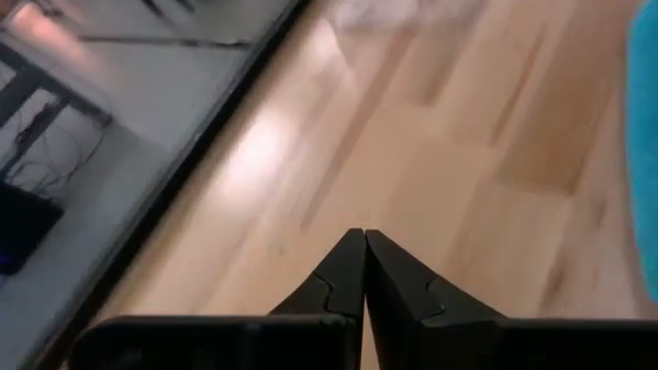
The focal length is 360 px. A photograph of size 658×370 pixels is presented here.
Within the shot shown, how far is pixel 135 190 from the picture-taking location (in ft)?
6.438

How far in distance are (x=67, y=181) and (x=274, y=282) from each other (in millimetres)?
2329

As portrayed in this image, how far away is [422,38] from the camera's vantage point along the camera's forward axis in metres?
0.267

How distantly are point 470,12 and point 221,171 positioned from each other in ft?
0.751

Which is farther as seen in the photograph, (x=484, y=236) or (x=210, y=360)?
(x=484, y=236)

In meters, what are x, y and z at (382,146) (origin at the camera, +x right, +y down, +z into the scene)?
(0.035, -0.025, 0.233)

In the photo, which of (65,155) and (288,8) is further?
(65,155)

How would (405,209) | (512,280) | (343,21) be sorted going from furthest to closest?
1. (343,21)
2. (405,209)
3. (512,280)

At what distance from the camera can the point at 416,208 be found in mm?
200

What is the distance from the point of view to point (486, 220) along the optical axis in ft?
0.586

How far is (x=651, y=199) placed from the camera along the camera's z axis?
14.7 centimetres

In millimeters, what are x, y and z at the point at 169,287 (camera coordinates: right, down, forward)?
(-116, 75, 261)

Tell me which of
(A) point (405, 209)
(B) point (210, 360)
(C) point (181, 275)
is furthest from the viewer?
(C) point (181, 275)

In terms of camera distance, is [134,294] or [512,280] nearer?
[512,280]

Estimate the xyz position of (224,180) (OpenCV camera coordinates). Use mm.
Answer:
(-85, -4, 291)

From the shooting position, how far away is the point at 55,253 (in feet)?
6.318

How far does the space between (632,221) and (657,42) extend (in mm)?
101

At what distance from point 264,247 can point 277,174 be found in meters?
0.057

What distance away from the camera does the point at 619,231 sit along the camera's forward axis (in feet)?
0.490

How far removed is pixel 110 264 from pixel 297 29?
0.887ft

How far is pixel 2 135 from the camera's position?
5.998 feet

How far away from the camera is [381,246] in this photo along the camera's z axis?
90 mm
